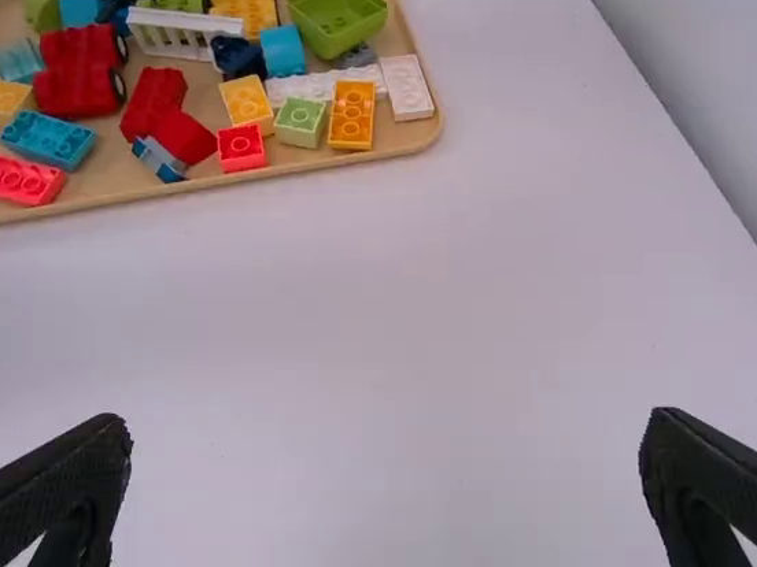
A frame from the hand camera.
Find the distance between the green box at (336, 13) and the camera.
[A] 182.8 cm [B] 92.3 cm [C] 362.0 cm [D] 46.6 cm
D

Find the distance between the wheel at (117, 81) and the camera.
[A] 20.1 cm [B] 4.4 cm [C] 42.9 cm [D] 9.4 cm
C

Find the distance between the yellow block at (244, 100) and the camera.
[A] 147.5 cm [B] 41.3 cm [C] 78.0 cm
B

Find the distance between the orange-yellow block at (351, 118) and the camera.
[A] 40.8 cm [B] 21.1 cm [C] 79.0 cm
A

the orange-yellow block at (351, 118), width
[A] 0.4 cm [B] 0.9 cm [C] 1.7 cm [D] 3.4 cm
D

